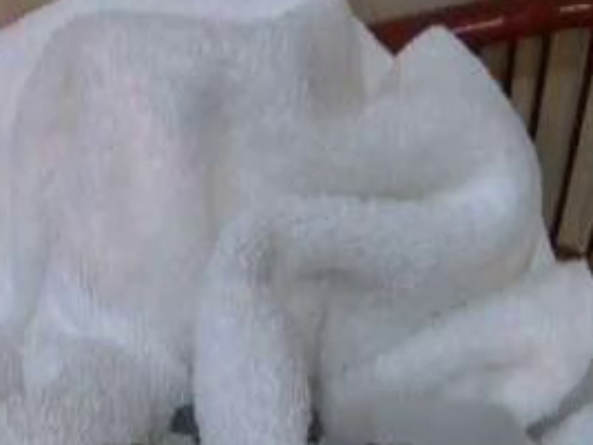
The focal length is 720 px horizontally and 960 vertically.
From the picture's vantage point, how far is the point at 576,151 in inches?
14.88

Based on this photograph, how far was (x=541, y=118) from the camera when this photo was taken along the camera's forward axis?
0.36m

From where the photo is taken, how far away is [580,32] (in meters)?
0.34

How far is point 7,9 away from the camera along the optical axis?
1.002ft
